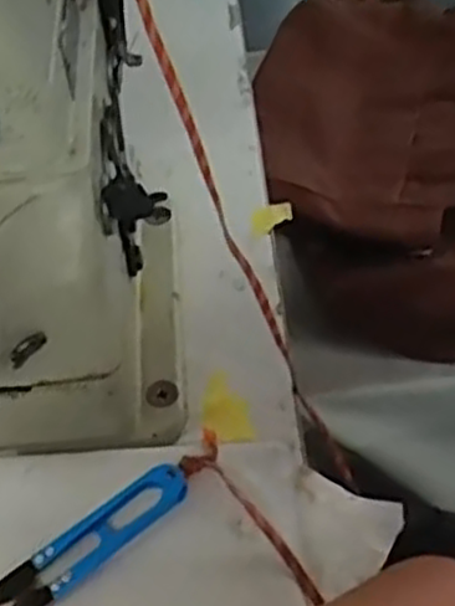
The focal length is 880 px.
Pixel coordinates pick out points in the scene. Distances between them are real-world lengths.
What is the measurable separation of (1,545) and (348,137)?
0.504 metres

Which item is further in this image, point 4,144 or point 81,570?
point 81,570

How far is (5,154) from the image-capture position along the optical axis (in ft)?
1.000

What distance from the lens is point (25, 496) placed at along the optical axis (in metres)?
0.375

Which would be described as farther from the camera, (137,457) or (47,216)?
(137,457)

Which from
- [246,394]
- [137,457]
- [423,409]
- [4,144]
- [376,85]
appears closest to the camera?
[4,144]

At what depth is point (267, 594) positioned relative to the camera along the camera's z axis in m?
0.349

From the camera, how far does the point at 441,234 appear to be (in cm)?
64.2

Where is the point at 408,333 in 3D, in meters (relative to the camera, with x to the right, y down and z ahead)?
(0.134, 0.022, 0.663)

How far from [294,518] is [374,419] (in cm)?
34.6

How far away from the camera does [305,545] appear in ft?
1.247

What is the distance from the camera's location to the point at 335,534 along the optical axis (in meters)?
0.394

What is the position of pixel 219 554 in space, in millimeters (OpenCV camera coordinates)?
(-4, 101, 358)

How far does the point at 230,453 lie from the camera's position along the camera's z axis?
39.0cm

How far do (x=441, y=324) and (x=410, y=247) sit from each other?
0.061m

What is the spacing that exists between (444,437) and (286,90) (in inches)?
12.60

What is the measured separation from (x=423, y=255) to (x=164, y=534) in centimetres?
35.2

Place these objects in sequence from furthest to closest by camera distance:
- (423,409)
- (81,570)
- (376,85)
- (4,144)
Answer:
(376,85) → (423,409) → (81,570) → (4,144)

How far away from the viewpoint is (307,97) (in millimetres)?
750

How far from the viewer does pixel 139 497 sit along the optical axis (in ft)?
1.222

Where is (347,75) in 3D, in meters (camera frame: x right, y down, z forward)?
(0.108, -0.207, 0.794)

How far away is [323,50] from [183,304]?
1.361ft
